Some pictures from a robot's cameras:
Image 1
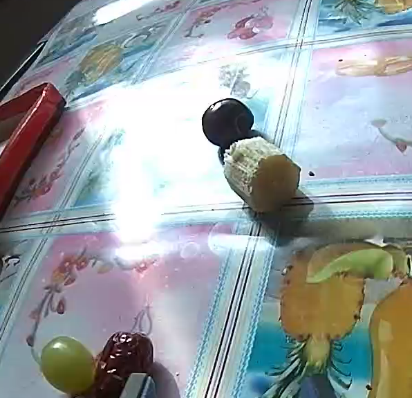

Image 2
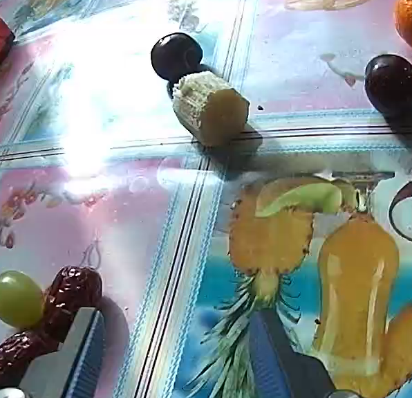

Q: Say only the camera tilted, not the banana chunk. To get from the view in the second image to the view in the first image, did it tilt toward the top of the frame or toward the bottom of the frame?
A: Toward the top of the frame.
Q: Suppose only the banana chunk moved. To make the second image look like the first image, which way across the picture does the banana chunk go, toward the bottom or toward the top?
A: Toward the bottom.
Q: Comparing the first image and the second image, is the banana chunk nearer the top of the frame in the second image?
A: Yes.
